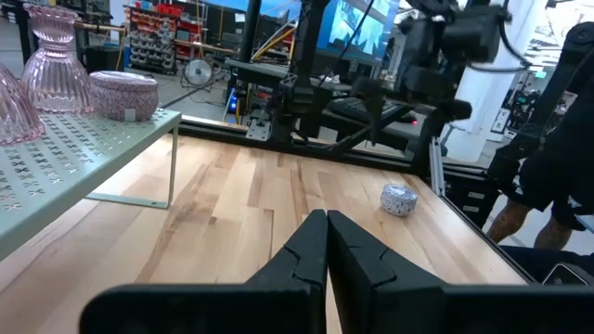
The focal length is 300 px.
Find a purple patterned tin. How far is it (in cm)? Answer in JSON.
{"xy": [124, 96], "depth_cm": 28.9}
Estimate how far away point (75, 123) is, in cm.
26.9
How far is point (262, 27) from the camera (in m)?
1.212
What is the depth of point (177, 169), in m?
0.536
